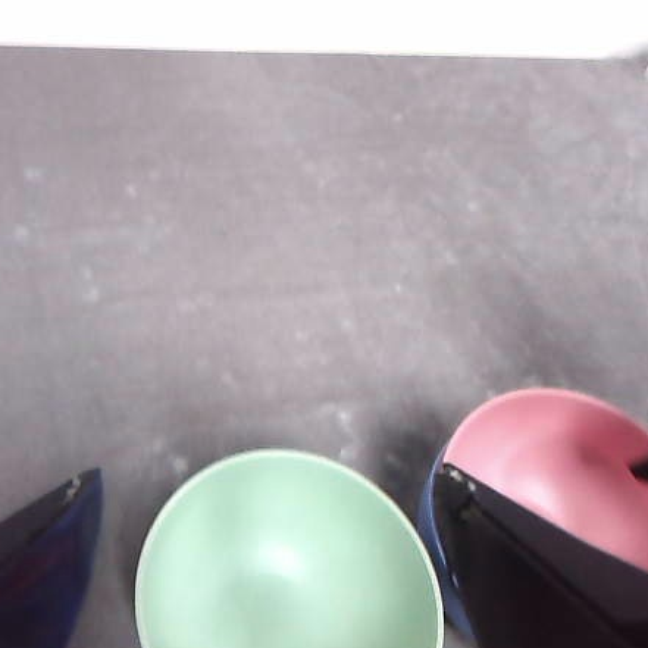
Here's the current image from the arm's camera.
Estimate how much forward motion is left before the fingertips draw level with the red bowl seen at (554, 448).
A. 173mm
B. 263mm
B
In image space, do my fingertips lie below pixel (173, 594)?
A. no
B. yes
A
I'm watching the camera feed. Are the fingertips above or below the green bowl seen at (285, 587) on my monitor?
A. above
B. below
A
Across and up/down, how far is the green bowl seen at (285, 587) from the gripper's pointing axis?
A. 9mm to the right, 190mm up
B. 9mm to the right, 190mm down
B
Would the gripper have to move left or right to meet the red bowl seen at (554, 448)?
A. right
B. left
A
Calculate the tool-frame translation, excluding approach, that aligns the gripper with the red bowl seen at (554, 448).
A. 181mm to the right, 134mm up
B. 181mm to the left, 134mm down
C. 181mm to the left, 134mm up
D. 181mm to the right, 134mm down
D
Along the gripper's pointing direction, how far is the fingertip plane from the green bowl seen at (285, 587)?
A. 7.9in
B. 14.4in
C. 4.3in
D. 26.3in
A
